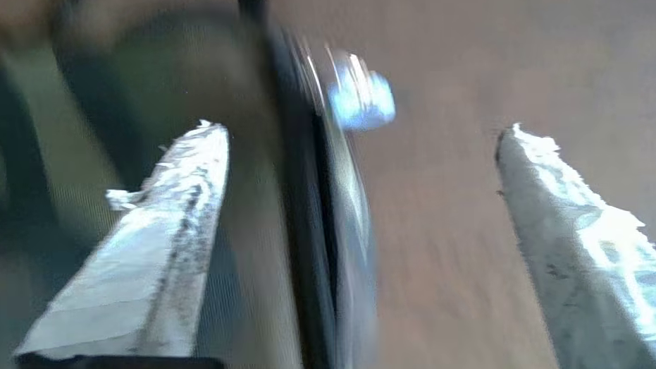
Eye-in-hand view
Operator: What's the distance between pixel column 1, row 279 and pixel column 84, row 250 in cm? Tell me briefly.
Robot: Just about 3.0 cm.
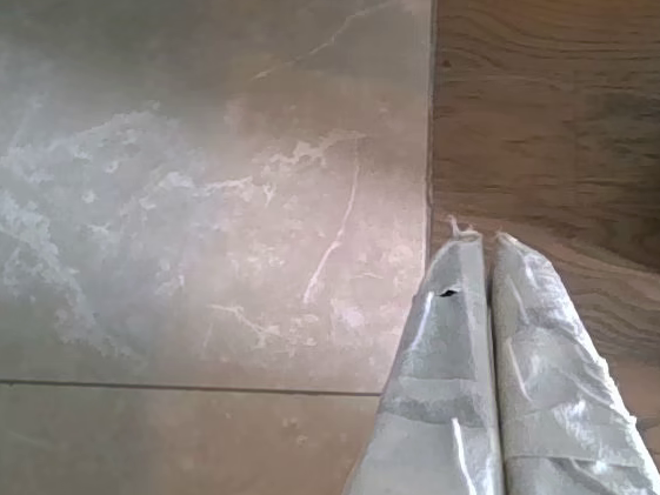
Operator: What's the distance between pixel column 492, row 57 and pixel column 122, row 332 in cm? Tell me briefly.
Robot: Just about 42.1 cm.
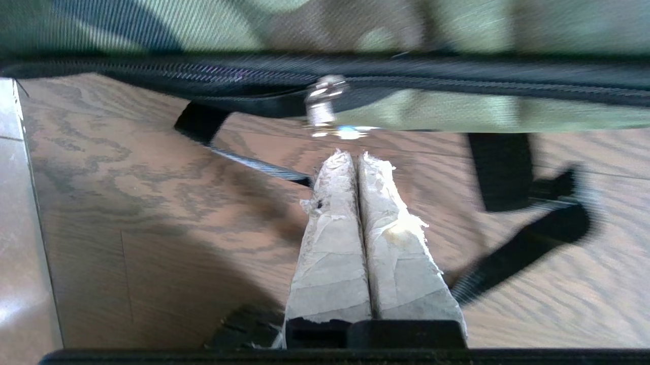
Operator: What's the distance between pixel column 362, row 32 and pixel column 202, row 105 in cm? Tell me briefly.
Robot: Just about 9.1 cm.
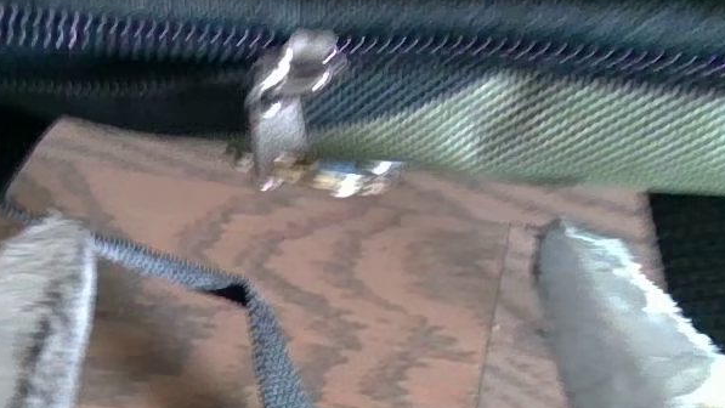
Operator: What's the distance between pixel column 220, row 241 and pixel column 680, row 118 in cm? Tell me briefly.
Robot: Just about 20.3 cm.
